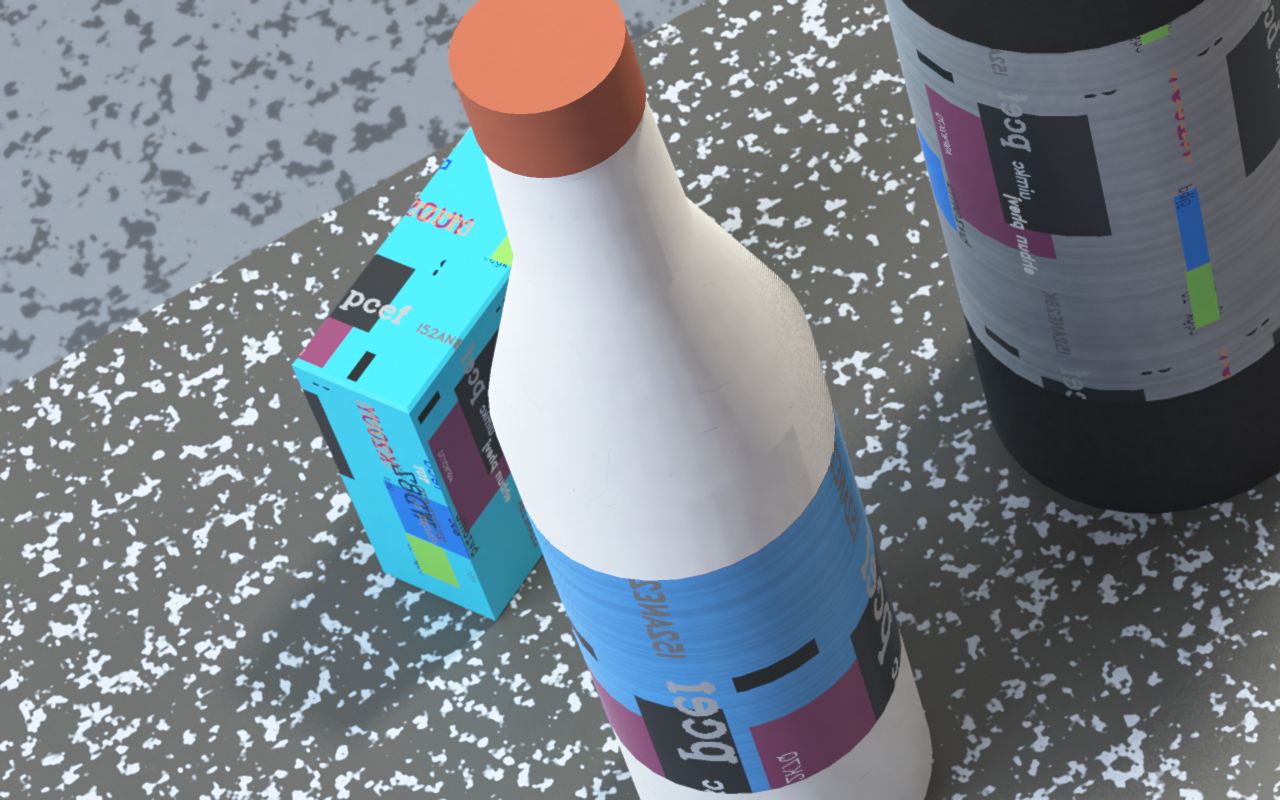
Q1. If you stretched a string from the bottle at [677, 443] straight to the spot at pixel [795, 213], how long would it be?
[A] 22.5 centimeters
[B] 164.8 centimeters
[C] 43.7 centimeters
[D] 84.9 centimeters
A1. A

Q2. What is the depth value of the bottle at [677, 443]?
[A] 20.6 centimeters
[B] 83.5 centimeters
[C] 41.4 centimeters
[D] 10.2 centimeters
A2. B

Q3. Tell me the distance from the camera to the spot at pixel [1277, 698].
[A] 189.6 centimeters
[B] 376.5 centimeters
[C] 747.6 centimeters
[D] 95.5 centimeters
A3. D

